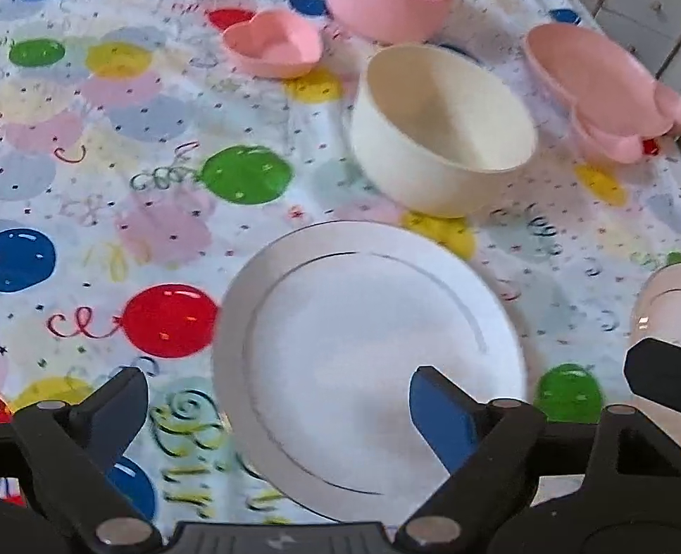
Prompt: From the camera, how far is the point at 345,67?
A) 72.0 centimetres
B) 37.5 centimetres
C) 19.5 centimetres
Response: B) 37.5 centimetres

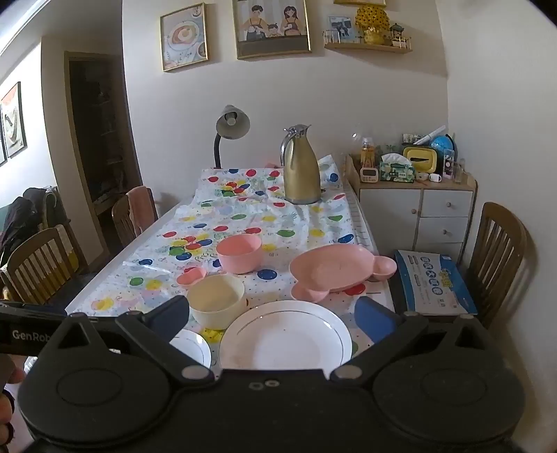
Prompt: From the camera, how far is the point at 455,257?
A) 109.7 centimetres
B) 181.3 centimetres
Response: A) 109.7 centimetres

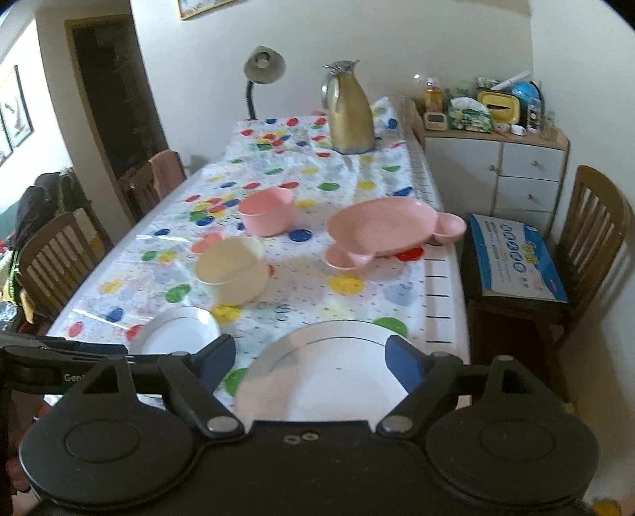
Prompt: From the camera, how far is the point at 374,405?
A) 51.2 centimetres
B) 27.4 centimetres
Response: B) 27.4 centimetres

